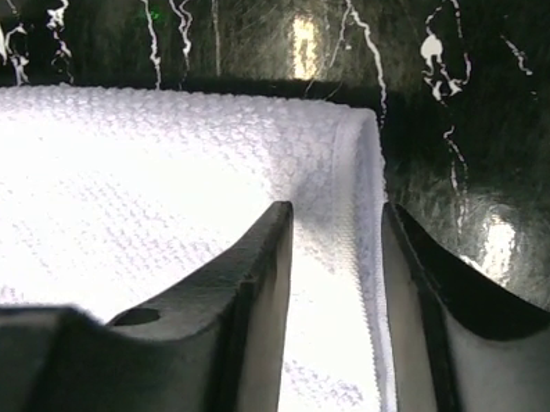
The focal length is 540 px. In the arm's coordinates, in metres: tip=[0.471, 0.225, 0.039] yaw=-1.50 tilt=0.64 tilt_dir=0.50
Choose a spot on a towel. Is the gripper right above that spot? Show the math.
Towel: at (82, 199)
Where the gripper would land: (346, 200)
Error right in the picture ~ -0.103 m
Error up in the picture ~ -0.014 m
Picture right, in the arm's axes = (cos(yaw), sin(yaw)) = (cos(-1.50), sin(-1.50)) = (0.071, -0.997)
Picture up, in the arm's axes = (-sin(yaw), cos(yaw)) = (0.997, 0.071)
Move = error right * picture right + error up * picture up = -0.103 * (0.071, -0.997) + (-0.014) * (0.997, 0.071) = (-0.021, 0.102) m
Goal = tip + move = (0.471, 0.225) + (-0.021, 0.102) = (0.450, 0.327) m
Length of the move = sqrt((-0.021)**2 + 0.102**2) = 0.104 m
Lined up (within 0.02 m)? 0.104 >= 0.02, so no
